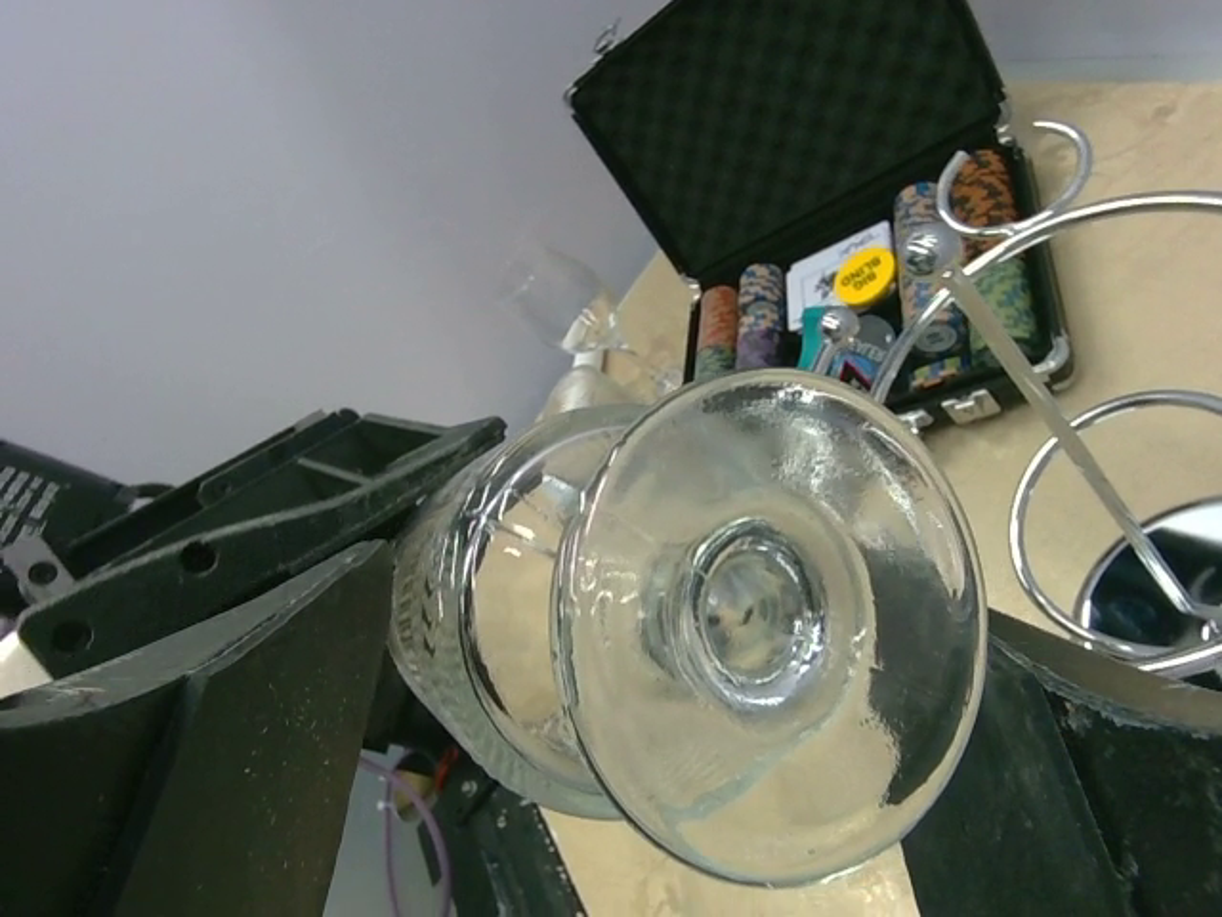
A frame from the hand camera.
Question: Camera-to-yellow round button at (867, 276) range?
Answer: 56.9 cm

Question: From this photo, how wide is the yellow round button at (867, 276)?
Answer: 4.8 cm

